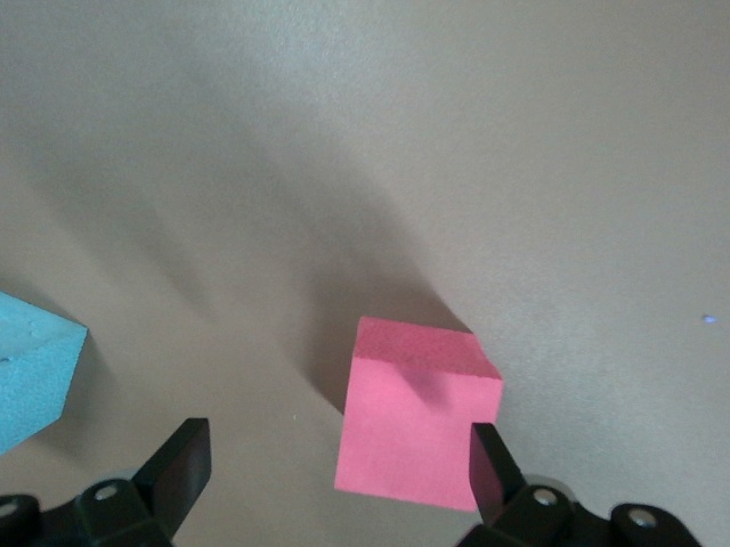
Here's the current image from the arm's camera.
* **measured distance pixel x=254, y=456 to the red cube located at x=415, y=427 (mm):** 118
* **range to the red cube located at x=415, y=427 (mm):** 174
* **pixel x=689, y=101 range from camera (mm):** 202
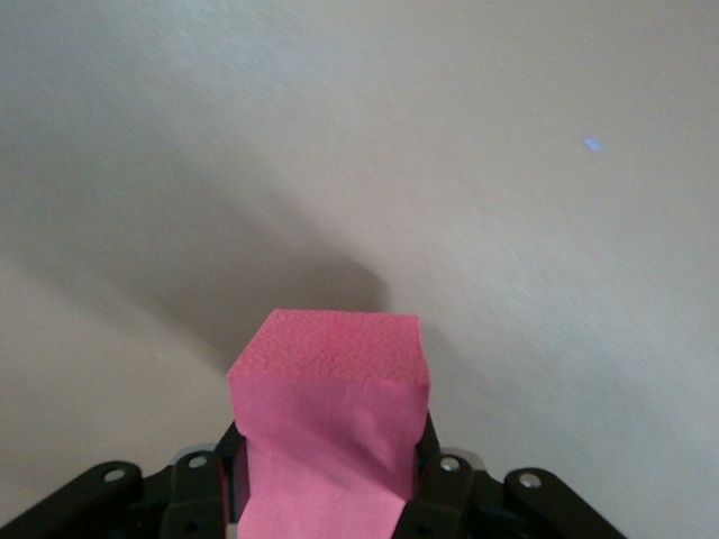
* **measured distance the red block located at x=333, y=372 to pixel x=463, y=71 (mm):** 136
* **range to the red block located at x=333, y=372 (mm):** 124
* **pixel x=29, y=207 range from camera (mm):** 193
